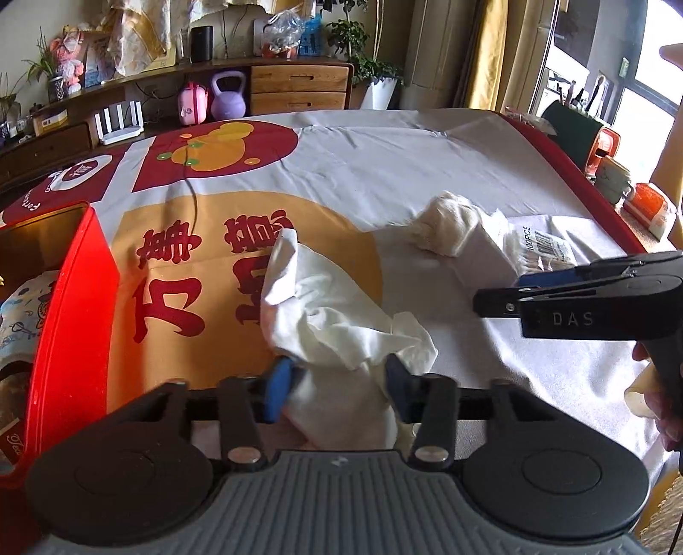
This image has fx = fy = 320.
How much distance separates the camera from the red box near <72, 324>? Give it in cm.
11.5
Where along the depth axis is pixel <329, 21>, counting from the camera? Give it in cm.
133.6
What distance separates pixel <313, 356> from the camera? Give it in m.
0.145
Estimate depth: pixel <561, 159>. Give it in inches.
16.5
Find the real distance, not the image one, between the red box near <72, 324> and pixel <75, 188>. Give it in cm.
29.8
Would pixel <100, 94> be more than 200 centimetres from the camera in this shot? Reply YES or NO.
NO
